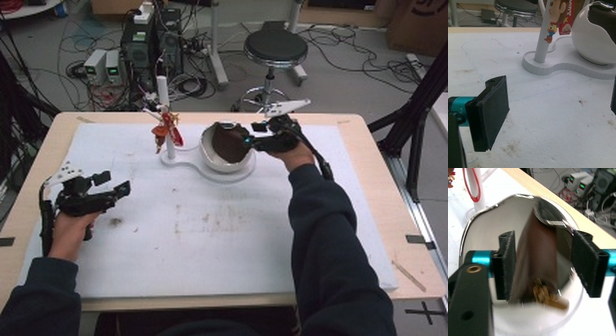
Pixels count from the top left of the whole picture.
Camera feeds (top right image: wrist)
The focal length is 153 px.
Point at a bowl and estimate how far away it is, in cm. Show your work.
Position in the image: (598, 47)
Endpoints: (591, 61), (615, 12)
Size in the image = sqrt((615 - 591)**2 + (61 - 12)**2) = 55 px
Real size ~ 10.9 cm
Distance from the camera = focal length * real size / size in the image = 153 * 10.9 / 55 = 30.3 cm
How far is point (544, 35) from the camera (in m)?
0.242
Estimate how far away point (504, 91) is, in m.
0.095
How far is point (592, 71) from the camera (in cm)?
29.8
